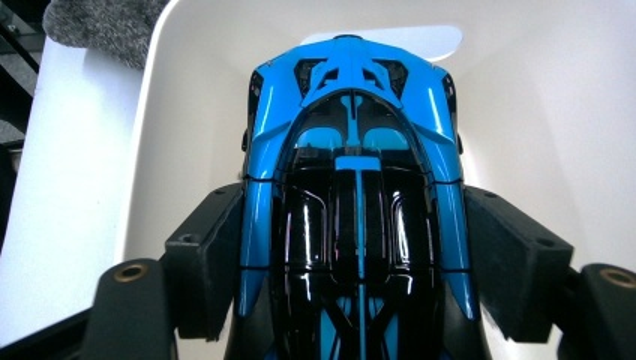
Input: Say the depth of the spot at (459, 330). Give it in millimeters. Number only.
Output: 76
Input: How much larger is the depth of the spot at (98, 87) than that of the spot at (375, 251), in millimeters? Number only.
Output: 202
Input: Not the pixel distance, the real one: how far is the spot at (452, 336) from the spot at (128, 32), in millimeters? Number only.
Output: 261
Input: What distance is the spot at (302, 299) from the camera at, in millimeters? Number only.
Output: 77
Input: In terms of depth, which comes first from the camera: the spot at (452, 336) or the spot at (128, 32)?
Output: spot at (452, 336)
